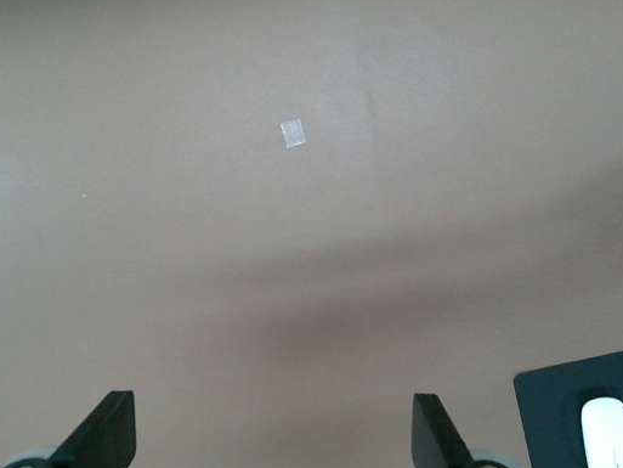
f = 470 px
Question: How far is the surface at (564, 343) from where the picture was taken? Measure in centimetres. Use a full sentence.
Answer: The camera is separated from the surface at (564, 343) by 58.8 cm.

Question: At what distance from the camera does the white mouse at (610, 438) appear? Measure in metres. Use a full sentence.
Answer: The white mouse at (610, 438) has a depth from the camera of 0.591 m.

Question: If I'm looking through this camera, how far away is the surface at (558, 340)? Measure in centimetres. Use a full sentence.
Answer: Relative to the camera, the surface at (558, 340) sits at a depth of 58.8 cm.

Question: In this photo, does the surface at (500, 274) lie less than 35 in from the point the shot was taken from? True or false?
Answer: true

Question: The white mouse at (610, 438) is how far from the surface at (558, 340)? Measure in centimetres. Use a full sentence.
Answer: From the surface at (558, 340) to the white mouse at (610, 438) it is 13.8 cm.

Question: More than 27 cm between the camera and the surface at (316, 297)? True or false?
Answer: true

